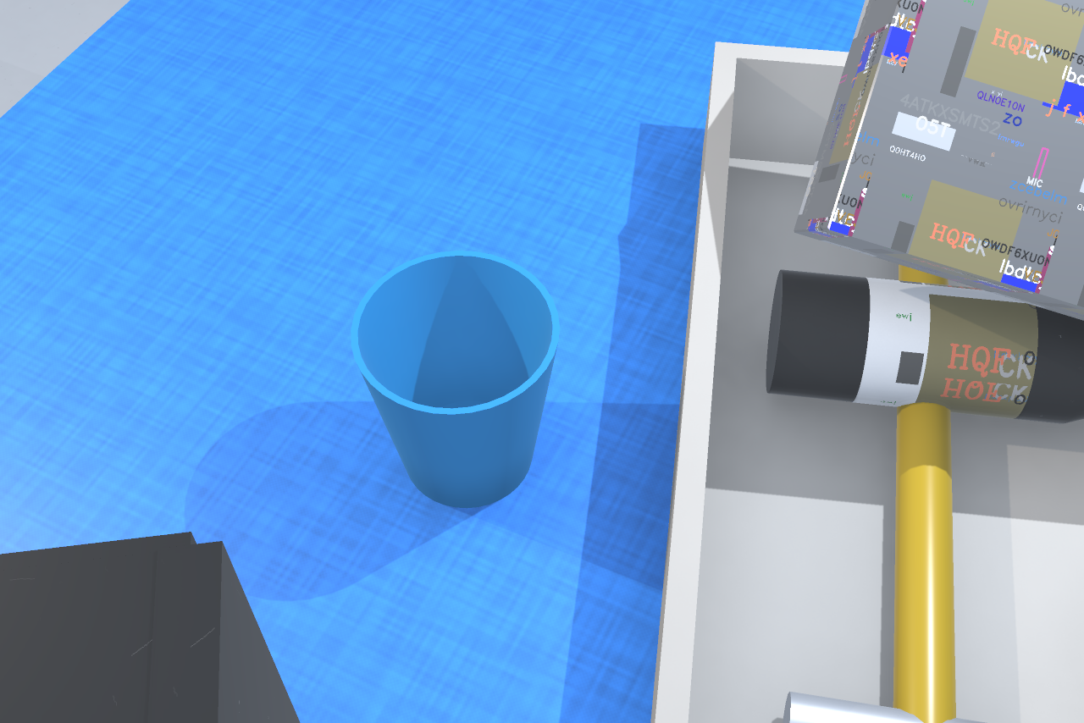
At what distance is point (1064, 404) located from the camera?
0.587 m

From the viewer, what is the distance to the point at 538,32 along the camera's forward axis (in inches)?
31.85

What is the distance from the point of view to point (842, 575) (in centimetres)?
57.5

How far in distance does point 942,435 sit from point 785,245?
0.151 m

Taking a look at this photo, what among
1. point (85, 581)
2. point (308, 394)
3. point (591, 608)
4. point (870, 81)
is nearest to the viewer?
point (85, 581)

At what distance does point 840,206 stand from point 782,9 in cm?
34.7

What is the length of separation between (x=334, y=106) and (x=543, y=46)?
13.6 cm

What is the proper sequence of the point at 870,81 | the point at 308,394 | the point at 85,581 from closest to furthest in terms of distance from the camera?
the point at 85,581 < the point at 870,81 < the point at 308,394

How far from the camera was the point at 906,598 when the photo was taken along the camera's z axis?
1.786 feet

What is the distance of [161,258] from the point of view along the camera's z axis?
0.698m

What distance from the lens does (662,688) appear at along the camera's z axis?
18.43 inches

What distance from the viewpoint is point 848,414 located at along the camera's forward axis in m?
0.627

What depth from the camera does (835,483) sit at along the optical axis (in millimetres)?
604

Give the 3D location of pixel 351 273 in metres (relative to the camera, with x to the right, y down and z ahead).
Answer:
(-0.102, -0.047, 0.690)

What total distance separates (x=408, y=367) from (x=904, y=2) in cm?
26.7

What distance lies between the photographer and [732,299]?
67.2cm

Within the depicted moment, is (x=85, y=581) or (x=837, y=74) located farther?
(x=837, y=74)

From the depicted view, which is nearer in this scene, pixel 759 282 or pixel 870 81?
pixel 870 81

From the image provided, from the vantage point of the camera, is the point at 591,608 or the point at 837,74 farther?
the point at 837,74

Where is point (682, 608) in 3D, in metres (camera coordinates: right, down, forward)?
(0.053, 0.093, 0.487)

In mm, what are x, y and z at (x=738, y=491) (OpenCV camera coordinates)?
(92, 61, 602)

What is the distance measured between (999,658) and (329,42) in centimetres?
52.9

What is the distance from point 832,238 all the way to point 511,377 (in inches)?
6.44
